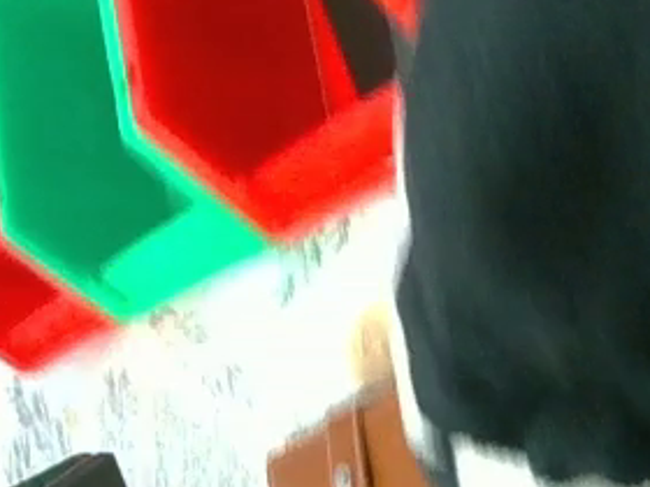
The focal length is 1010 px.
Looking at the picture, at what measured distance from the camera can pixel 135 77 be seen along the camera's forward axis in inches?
13.41

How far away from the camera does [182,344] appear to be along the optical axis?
47.4 cm

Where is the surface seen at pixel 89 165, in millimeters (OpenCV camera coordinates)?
(-101, -32, 449)

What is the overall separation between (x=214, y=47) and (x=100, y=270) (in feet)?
0.410

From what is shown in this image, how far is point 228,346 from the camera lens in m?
0.443

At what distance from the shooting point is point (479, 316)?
149 millimetres

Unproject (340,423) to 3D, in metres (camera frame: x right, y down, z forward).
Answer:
(0.006, 0.063, 0.348)

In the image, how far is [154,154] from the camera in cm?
34.7

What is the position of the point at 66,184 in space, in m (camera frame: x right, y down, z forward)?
(-0.109, -0.024, 0.442)

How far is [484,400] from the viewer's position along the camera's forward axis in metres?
0.159

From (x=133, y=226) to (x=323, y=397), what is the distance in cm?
12.3

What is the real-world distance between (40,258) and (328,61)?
5.95 inches

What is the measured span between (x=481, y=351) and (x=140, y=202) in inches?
12.63

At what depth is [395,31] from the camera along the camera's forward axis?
33.8 cm

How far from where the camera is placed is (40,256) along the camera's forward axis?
1.415 feet

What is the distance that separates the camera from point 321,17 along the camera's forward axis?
15.02 inches
